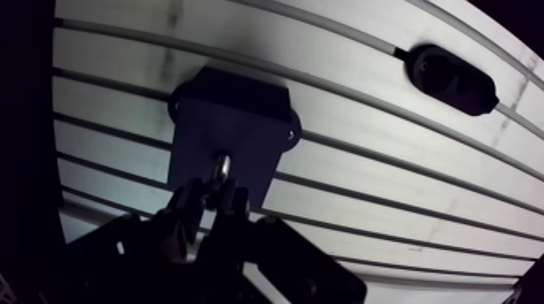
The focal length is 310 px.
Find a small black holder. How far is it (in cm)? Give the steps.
Pixel: (235, 118)
Endpoints: (176, 125), (287, 150)
Size in the image = √((287 - 176)² + (150 - 125)²) = 114 px
True size ≈ 7.6 cm
Distance from the camera = focal length · true size / size in the image = 310 · 7.6 / 114 = 20.7 cm
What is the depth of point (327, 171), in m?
0.30
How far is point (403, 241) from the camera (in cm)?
36.1
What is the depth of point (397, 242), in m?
0.36
